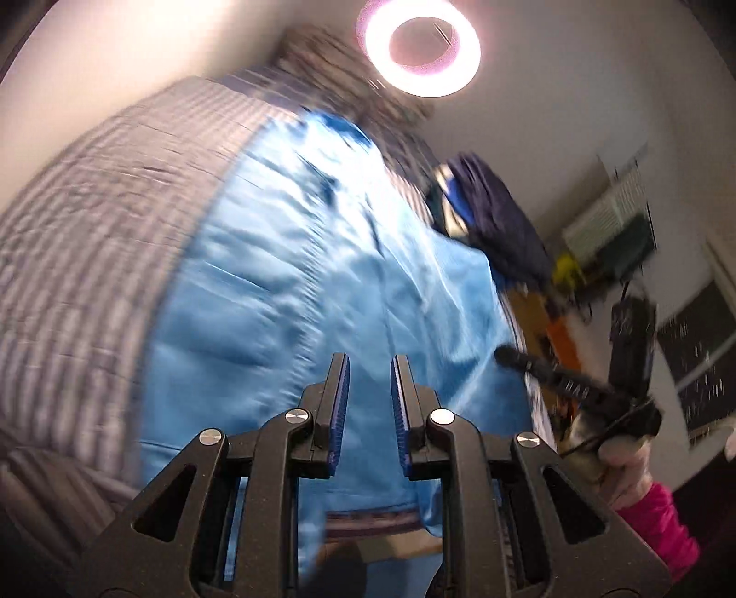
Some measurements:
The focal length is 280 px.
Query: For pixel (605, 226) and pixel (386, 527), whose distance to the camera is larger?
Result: Pixel (605, 226).
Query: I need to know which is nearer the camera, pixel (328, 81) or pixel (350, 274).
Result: Pixel (350, 274).
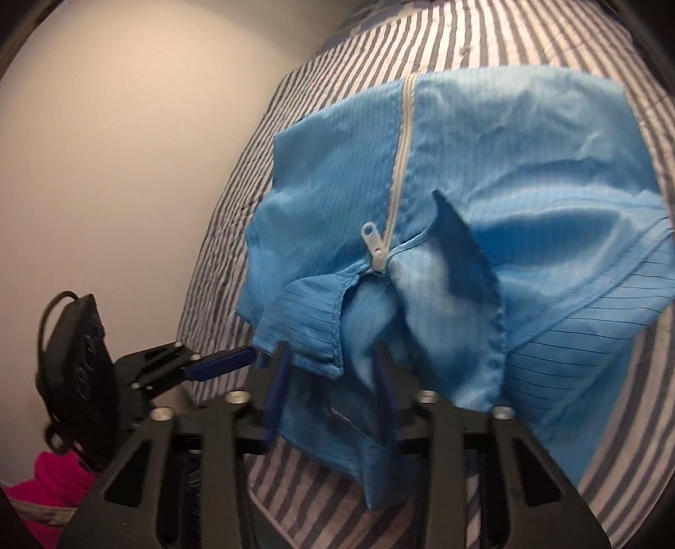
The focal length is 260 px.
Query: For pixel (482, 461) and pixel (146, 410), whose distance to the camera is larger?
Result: Pixel (146, 410).
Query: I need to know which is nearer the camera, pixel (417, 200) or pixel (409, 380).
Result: Pixel (409, 380).
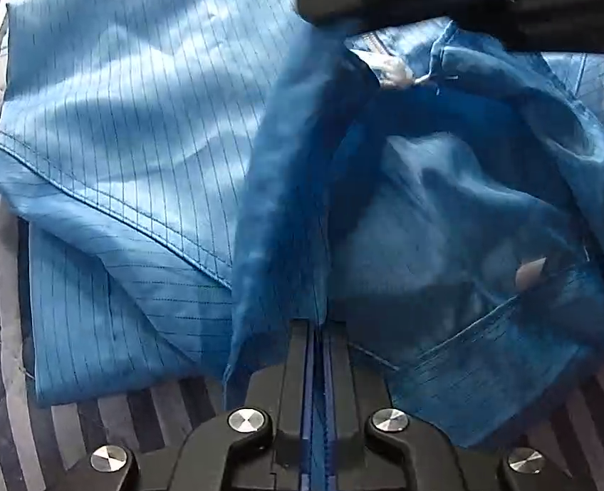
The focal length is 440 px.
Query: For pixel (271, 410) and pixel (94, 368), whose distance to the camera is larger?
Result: Pixel (94, 368).
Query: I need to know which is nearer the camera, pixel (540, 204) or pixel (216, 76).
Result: Pixel (540, 204).
